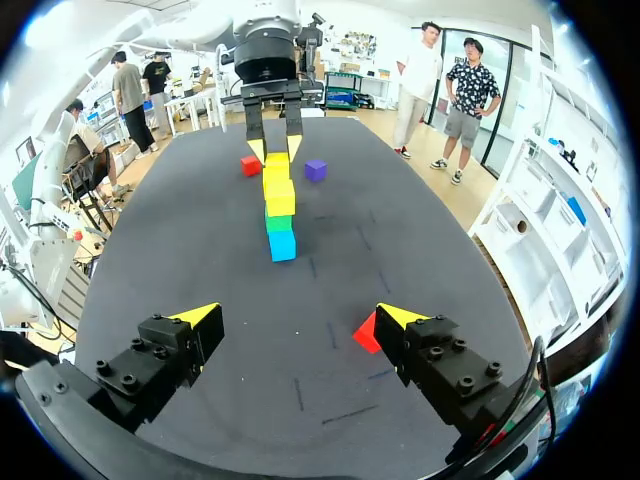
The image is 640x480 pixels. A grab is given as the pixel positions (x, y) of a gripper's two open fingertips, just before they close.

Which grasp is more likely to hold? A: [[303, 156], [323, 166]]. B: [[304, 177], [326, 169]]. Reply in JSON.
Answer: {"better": "B", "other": "misses"}

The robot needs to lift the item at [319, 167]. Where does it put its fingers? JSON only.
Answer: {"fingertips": [[303, 179], [327, 168]]}

